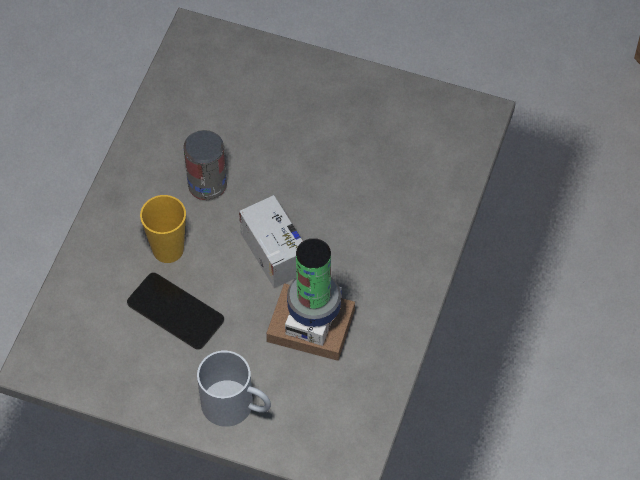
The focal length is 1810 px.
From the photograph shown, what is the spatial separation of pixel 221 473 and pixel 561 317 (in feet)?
2.477

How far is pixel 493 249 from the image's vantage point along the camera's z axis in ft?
12.201

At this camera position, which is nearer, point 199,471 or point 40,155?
point 199,471

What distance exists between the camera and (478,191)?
3.062 metres

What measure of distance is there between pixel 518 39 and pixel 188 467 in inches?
48.64

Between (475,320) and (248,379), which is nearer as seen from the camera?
(248,379)

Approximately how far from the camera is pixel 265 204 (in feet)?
9.723

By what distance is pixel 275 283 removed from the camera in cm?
295.4

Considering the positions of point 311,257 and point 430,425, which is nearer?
point 311,257

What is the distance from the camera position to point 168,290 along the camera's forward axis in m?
2.955

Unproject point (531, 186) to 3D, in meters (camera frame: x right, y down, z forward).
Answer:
(0.444, -0.112, 3.797)

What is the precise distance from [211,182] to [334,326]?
1.077ft

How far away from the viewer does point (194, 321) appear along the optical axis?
9.598ft

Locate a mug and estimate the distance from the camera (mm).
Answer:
[227,389], 2867 mm

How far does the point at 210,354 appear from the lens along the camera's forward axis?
2790 mm

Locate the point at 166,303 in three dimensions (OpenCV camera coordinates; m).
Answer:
(-0.250, 0.103, 2.943)

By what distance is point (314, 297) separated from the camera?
110.04 inches

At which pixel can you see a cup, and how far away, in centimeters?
[164,227], 299.1 centimeters

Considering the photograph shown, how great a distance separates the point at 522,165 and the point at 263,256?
1.046 meters
